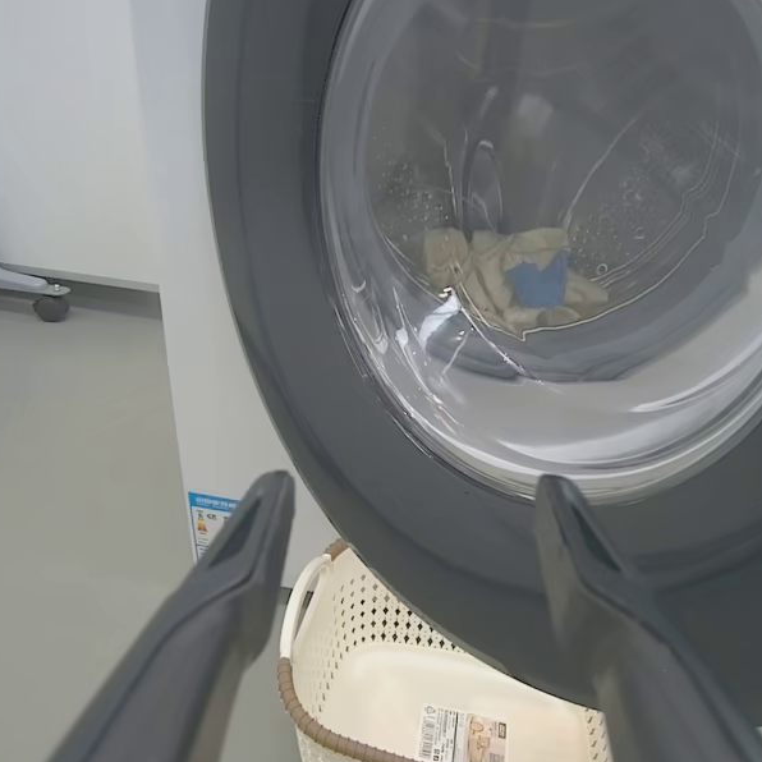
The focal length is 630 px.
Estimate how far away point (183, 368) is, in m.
0.536
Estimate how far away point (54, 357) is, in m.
1.102
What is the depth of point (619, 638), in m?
0.072
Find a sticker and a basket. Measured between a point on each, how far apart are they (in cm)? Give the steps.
Sticker: at (460, 738), depth ≈ 56.0 cm
Basket: at (398, 702), depth ≈ 58.5 cm
Difference across the image ≈ 6.0 cm
Depth difference = 58.5 - 56.0 = 2.5 cm
Straight-line distance = √(difference across the image² + depth difference²) = √(6.0² + 2.5²) = 6.5 cm
